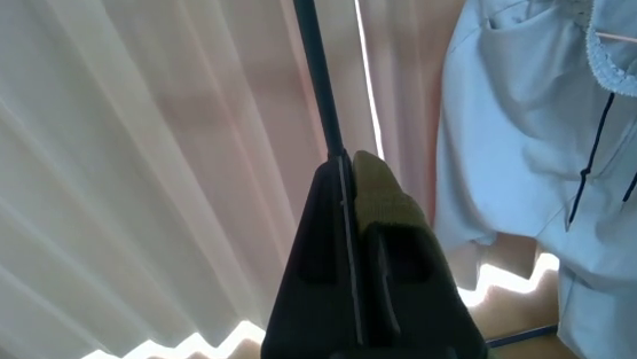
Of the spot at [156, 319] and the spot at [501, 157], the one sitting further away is the spot at [156, 319].
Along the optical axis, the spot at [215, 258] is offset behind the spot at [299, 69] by 30.1 cm.
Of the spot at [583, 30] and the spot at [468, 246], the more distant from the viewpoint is the spot at [468, 246].
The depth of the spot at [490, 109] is 61.3 cm.
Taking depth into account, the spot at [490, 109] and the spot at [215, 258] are 71.9 cm apart.
